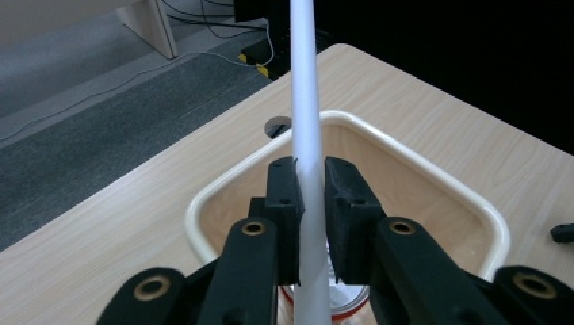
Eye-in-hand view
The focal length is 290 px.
Question: ok so the bin near (435,178) and the stick near (307,122), which one is further away from the camera in this shot
Answer: bin

Question: Out of point (506,182) and point (7,172), which one is the farther away?
Answer: point (7,172)

Question: Where along the depth axis is point (345,87), counting from the camera? Report lengths in meters. Digits only.
Answer: 0.482

Question: between point (283,49) and point (190,225) which is further from camera
Answer: point (283,49)

Question: What distance is point (146,136) from the camera at? Report lengths in meters. Digits only.
Answer: 1.263

